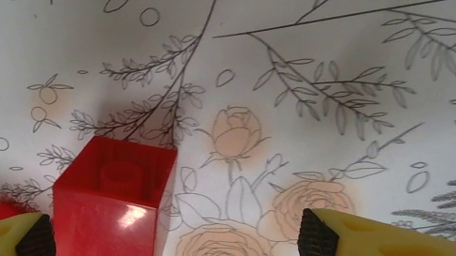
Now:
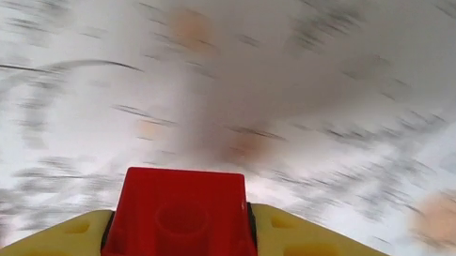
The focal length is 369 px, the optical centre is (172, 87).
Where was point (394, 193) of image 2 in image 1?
[181, 119]
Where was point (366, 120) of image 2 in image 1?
[134, 52]
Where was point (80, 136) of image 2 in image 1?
out of view
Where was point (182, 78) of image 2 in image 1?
out of view
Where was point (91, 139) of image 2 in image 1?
out of view
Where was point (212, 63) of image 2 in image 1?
out of view
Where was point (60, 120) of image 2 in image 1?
out of view
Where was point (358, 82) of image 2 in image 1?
[115, 16]
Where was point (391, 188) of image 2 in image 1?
[177, 114]
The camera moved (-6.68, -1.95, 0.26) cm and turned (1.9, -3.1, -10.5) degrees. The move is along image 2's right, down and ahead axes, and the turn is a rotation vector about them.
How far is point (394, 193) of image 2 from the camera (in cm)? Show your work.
In image 1: (181, 119)
Lens distortion: small
Corrected for the turn = (181, 119) rotated by (-1.9, 3.1, 10.5) degrees = (194, 134)
Shift in x = 194 - 394 = -200 px
Pixels from centre = 194 - 172 = 22 px
Depth = (focal length * move right - pixels from centre * move ahead) / shift = (369 * (-6.68) - 22 * 0.26) / (-200) = (-2464.92 - 5.72) / (-200) = -2470.64 / (-200) = 12.4 cm
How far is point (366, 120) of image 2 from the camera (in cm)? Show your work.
In image 1: (134, 52)
Lens distortion: small
Corrected for the turn = (134, 52) rotated by (-1.9, 3.1, 10.5) degrees = (160, 60)
Shift in x = 160 - 366 = -206 px
Pixels from centre = 160 - 172 = -12 px
Depth = (focal length * move right - pixels from centre * move ahead) / shift = (369 * (-6.68) - (-12) * 0.26) / (-206) = (-2464.92 - (-3.12)) / (-206) = -2461.8 / (-206) = 12.0 cm
